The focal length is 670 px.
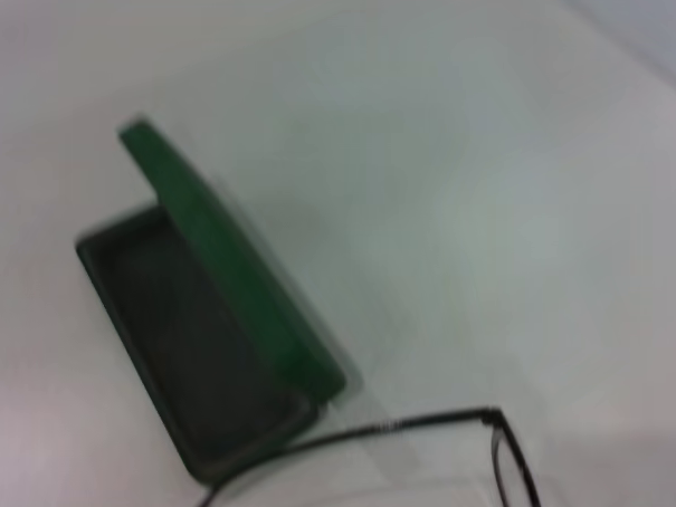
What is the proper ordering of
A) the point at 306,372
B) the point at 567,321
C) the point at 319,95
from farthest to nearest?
the point at 319,95, the point at 567,321, the point at 306,372

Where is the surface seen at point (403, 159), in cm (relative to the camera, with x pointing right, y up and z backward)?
(4.2, 6.1, -43.3)

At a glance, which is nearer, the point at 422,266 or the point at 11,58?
the point at 422,266

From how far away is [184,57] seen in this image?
49.6 cm

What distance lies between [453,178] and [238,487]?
221mm

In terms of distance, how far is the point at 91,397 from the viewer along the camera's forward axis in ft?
1.16

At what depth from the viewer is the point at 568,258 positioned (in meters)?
0.38

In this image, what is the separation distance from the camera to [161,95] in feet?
1.56

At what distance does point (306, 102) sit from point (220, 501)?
0.27m

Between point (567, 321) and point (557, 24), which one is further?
point (557, 24)

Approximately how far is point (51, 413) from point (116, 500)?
5.9 centimetres

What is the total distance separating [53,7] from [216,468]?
393 mm

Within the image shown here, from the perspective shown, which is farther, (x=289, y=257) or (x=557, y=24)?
(x=557, y=24)

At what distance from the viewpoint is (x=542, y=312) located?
36.5 cm

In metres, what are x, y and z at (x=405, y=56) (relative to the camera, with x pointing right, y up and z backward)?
(0.048, 0.142, -0.488)

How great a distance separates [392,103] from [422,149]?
46 mm

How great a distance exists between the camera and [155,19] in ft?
1.71

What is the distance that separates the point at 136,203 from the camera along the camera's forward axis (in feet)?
1.38

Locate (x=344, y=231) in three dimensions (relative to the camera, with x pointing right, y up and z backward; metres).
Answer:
(0.004, 0.013, -0.401)

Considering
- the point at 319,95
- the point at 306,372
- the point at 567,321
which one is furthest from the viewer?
the point at 319,95

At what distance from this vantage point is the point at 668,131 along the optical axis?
431 mm

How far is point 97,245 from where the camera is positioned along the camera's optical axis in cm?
40.1

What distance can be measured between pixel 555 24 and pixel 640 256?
0.21 meters
